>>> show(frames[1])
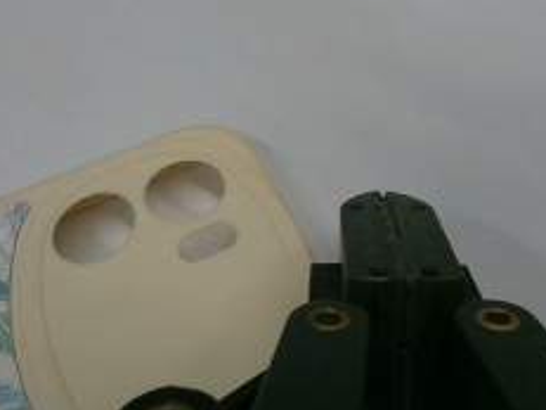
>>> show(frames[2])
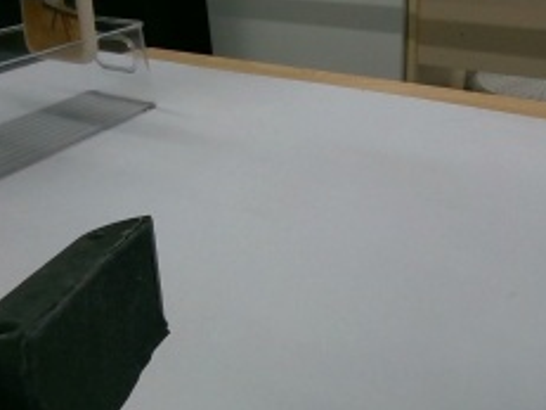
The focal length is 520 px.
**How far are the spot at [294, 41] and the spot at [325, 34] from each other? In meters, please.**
0.124

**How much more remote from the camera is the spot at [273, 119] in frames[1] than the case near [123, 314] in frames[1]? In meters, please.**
0.038

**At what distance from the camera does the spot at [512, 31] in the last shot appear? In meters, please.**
1.326

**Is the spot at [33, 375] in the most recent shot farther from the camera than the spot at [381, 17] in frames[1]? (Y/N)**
N.

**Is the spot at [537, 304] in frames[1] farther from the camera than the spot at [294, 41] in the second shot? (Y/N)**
N.

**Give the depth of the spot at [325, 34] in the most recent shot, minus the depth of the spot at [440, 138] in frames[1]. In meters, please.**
1.483

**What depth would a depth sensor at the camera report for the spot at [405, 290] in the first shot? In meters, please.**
0.075

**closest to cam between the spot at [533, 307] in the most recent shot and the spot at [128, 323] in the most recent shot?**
spot at [128, 323] in the most recent shot

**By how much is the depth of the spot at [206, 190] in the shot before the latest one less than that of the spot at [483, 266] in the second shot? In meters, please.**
0.112

